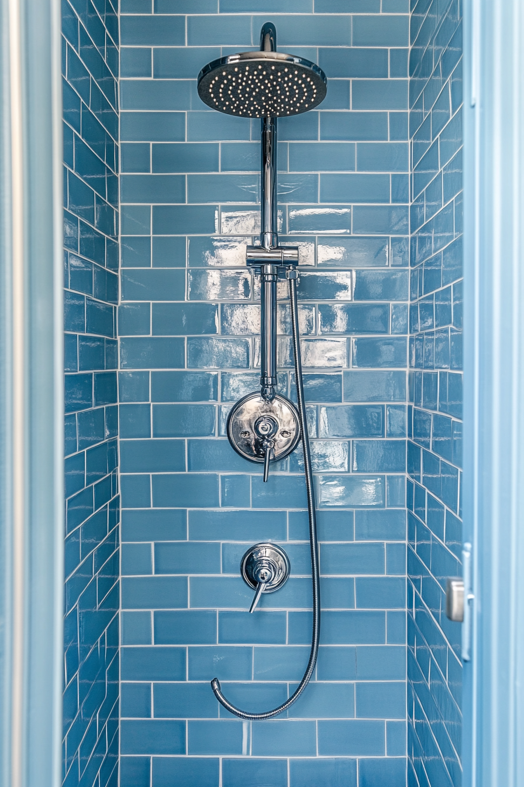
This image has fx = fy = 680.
The distance from the metal door latch @ [461, 601] to the coiled shower hose @ [312, 526] is 0.58 m.
A straight line from the rain shower head @ [262, 82] to the round chrome valve plate @ [263, 427] would be 0.73 m long.
Of the metal door latch @ [461, 601] and the round chrome valve plate @ [263, 427], nearest the camera position is the metal door latch.
